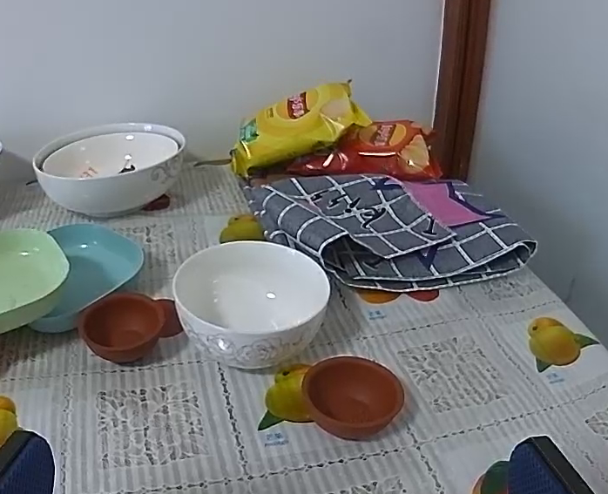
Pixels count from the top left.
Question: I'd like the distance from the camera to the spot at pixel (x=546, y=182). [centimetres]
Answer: 68.6 centimetres.

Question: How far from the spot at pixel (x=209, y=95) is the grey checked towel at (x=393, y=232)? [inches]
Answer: 14.2 inches.

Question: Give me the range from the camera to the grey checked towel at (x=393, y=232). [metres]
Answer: 0.557 metres.

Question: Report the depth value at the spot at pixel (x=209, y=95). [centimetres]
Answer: 74.7 centimetres.

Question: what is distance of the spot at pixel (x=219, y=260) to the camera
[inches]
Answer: 17.8 inches.

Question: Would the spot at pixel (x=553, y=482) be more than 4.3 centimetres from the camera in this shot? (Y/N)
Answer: Y.

